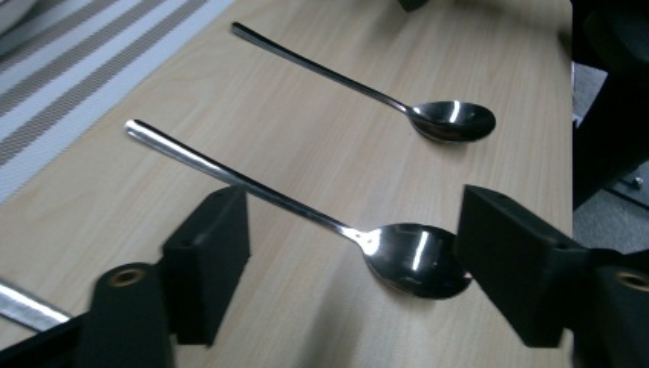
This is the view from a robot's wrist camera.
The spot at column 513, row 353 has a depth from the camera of 5.9 inches.
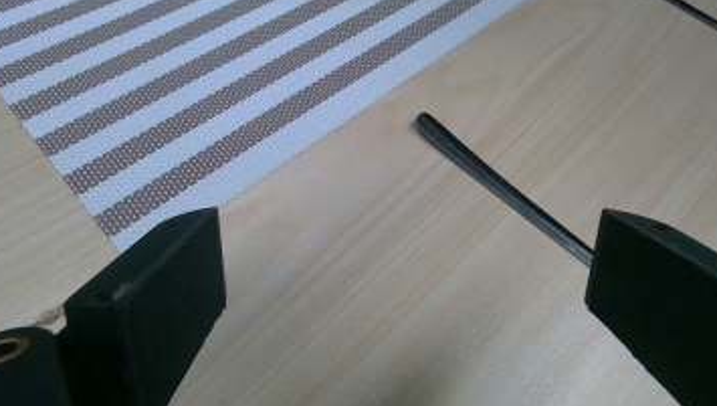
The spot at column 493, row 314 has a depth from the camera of 6.0 inches.
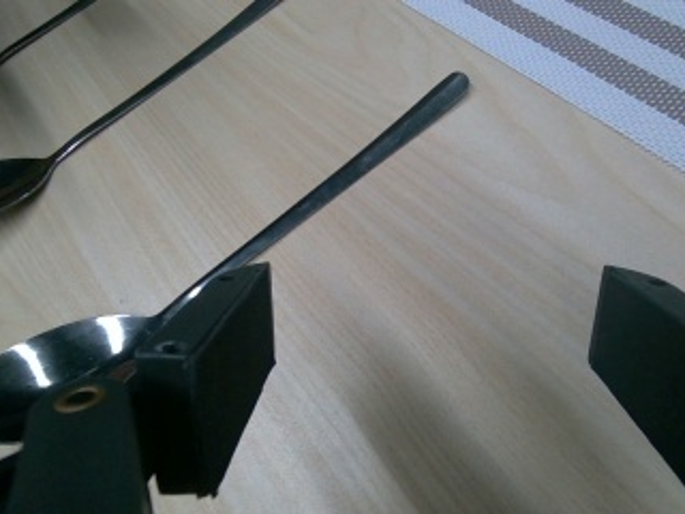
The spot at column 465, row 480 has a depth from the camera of 4.4 inches.
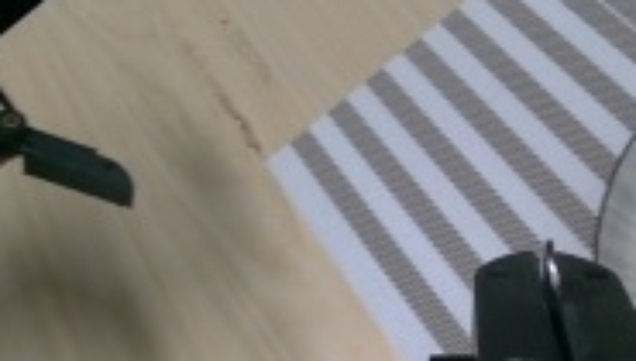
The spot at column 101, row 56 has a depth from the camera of 18.0 inches.
